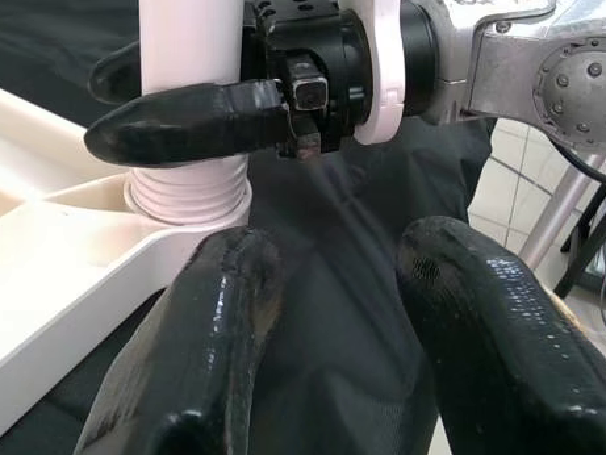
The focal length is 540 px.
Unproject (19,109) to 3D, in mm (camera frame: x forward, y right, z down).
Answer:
(265, -144, -60)

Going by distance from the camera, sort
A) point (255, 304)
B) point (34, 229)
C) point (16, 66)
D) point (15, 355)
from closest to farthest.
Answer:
point (255, 304) < point (15, 355) < point (34, 229) < point (16, 66)

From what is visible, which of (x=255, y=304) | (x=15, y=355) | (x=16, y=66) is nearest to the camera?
(x=255, y=304)

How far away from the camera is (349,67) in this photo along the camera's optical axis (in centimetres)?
19.8

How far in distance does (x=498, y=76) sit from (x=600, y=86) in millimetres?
37

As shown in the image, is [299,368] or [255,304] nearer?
[255,304]

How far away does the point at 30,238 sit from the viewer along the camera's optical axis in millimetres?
217

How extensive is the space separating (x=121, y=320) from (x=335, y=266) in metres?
0.11

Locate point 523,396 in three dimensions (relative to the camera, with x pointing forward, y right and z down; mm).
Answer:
(61, 25, 19)

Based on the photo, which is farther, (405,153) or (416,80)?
(405,153)

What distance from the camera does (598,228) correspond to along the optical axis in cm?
106.3

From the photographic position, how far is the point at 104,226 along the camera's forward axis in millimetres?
222

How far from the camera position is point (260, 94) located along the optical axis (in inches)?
7.39

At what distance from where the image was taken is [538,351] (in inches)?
2.46

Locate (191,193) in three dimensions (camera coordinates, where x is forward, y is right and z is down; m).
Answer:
(0.214, -0.045, -0.014)

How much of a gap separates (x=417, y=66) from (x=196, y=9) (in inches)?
3.54

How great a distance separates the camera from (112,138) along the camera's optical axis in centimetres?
18.1

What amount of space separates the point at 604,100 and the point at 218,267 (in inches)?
7.42

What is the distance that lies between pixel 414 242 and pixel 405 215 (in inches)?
8.89

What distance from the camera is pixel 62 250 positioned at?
0.22 metres

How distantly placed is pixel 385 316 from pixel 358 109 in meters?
0.10

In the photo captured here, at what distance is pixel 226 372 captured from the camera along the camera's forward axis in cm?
6.2
